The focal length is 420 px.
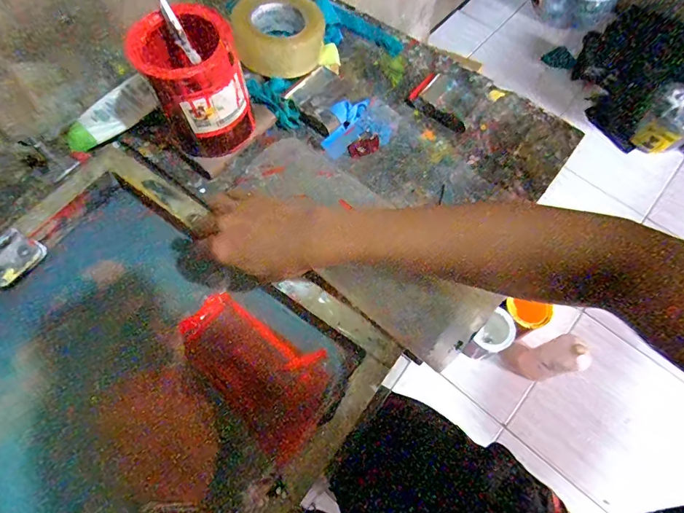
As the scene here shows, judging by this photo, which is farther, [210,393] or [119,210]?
[119,210]

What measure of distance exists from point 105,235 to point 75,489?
286 mm

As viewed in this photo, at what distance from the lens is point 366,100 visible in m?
0.588

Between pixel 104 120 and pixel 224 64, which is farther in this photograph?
pixel 104 120

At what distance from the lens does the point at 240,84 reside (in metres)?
0.493

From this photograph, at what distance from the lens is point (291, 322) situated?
491 mm

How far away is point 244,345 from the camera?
1.585 feet

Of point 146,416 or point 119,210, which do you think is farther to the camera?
point 119,210

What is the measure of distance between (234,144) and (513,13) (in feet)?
5.304

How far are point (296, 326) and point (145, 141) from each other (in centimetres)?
34.7

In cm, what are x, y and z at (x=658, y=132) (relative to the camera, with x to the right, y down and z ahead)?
(96.1, -37.5, 126.2)

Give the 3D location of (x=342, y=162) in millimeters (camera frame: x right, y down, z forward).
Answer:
(1, -130, 579)

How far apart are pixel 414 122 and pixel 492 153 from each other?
0.393 ft

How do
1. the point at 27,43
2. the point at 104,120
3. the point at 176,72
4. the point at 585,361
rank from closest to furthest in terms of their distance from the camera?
the point at 176,72
the point at 27,43
the point at 104,120
the point at 585,361

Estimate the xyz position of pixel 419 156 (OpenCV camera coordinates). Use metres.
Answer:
(0.110, -0.141, 0.585)

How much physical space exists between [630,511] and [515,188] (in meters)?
1.007

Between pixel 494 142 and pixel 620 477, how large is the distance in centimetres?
97.3

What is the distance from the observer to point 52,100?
55.5 cm

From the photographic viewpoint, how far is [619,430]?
1.024 m

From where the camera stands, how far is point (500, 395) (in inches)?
43.92

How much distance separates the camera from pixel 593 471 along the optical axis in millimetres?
1050

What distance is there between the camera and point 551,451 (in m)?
1.063

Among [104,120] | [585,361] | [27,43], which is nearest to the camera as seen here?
[27,43]
